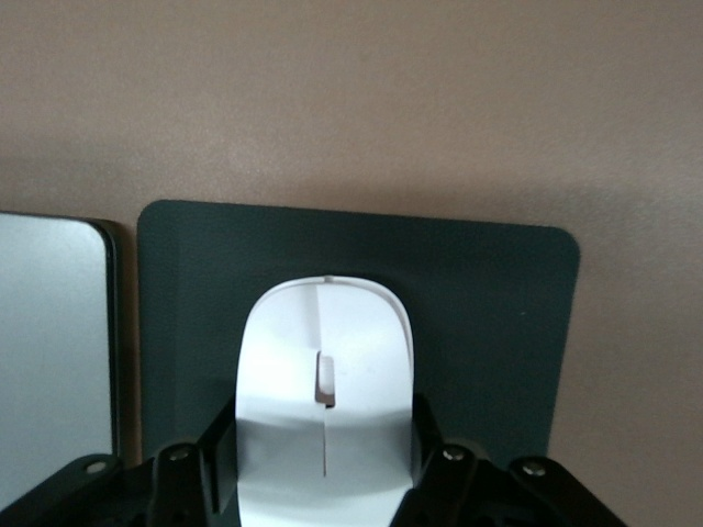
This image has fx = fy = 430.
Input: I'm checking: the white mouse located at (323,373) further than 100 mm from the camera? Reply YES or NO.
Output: YES
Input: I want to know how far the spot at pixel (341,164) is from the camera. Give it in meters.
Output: about 0.151 m
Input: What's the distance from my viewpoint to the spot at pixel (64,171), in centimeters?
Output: about 15.2 cm
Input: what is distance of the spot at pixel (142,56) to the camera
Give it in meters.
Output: about 0.146 m
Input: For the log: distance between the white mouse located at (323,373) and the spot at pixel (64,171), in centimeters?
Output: about 11.9 cm
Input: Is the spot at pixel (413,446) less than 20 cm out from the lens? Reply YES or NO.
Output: YES
